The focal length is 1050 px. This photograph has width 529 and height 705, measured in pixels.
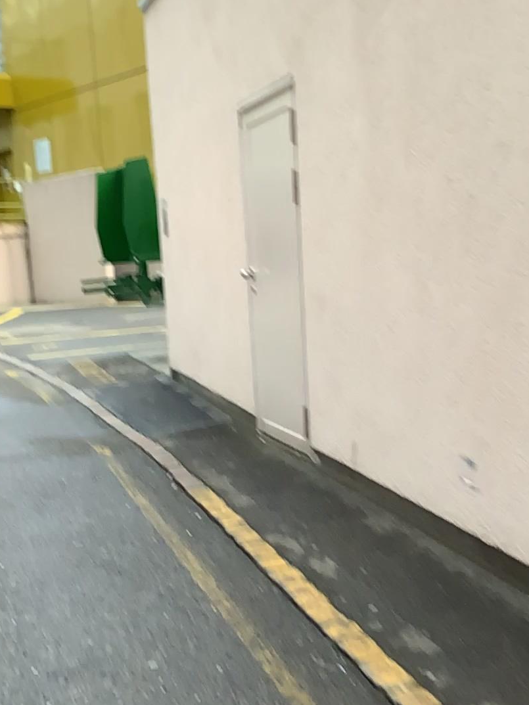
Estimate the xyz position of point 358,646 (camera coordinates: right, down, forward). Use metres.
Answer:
(0.32, 0.99, 3.47)

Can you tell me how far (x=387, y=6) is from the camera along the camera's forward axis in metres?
4.47

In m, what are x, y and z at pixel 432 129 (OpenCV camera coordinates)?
(0.66, -0.87, 4.18)

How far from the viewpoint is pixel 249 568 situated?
14.4 feet

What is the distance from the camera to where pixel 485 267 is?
12.7ft

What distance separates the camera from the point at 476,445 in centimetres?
404

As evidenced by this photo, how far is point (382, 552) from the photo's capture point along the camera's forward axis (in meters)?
4.48

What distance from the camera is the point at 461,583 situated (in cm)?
403

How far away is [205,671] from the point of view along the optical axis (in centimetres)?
333

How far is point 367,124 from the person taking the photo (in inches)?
188

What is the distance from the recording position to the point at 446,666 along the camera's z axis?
3252mm
